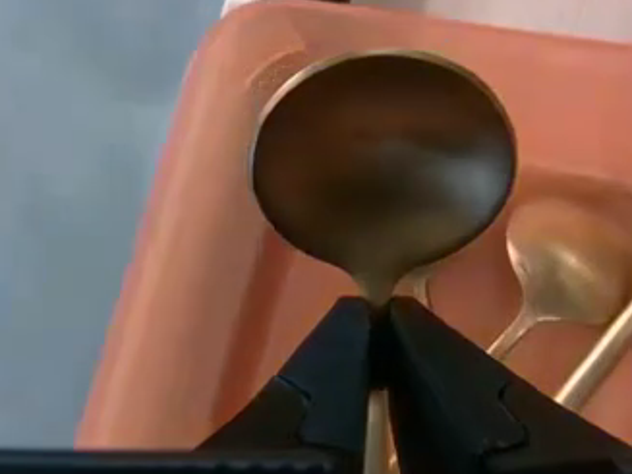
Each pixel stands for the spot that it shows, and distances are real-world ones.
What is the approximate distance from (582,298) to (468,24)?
8.1cm

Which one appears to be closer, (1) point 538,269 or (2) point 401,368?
(2) point 401,368

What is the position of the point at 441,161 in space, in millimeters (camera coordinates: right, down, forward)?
(20, -12, 100)

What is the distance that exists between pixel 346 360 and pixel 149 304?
7.1cm

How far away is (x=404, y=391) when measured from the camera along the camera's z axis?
0.085m

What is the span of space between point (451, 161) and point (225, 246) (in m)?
0.075

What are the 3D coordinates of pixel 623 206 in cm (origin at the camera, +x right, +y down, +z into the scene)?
(7.8, -0.8, 15.6)

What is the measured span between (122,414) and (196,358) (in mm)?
26

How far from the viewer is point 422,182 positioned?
3.97 inches

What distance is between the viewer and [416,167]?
10.1cm

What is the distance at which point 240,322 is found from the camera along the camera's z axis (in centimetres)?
17.6

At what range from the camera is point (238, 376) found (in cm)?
17.9

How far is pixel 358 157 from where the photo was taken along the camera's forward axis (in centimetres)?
10.2

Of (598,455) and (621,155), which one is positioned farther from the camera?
(621,155)

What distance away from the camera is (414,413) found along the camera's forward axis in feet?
0.267

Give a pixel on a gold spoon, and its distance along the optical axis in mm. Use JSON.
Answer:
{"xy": [377, 171], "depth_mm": 101}

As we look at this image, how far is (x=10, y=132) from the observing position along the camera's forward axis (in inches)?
42.53

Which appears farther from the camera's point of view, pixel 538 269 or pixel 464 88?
pixel 538 269

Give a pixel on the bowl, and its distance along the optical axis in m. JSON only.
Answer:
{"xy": [279, 314], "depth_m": 0.183}
